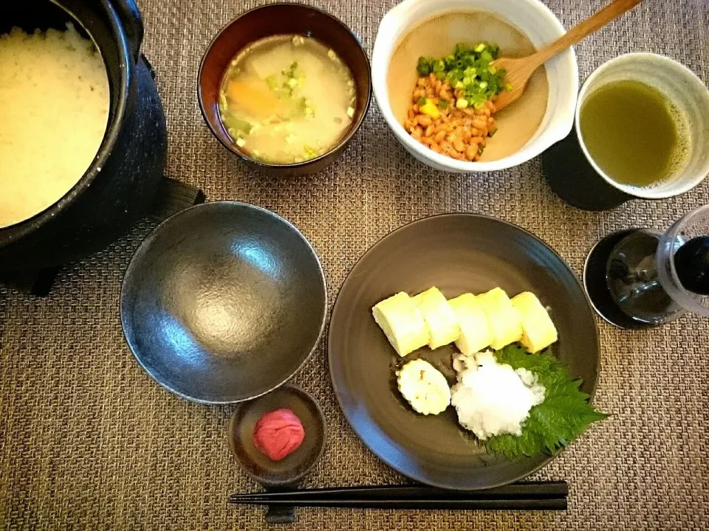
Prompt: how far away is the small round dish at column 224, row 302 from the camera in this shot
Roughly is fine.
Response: Around 48 cm

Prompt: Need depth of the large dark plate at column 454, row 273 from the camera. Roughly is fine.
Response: Around 50 cm

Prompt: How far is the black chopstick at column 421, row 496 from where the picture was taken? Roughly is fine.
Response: Around 46 cm

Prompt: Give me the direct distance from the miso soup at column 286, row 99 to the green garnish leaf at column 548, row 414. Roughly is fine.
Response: Around 27 cm

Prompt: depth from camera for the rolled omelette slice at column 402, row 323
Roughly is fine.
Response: Around 46 cm

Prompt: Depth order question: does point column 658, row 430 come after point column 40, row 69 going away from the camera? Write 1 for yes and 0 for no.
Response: 1

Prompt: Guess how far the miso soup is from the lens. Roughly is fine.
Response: Around 50 cm

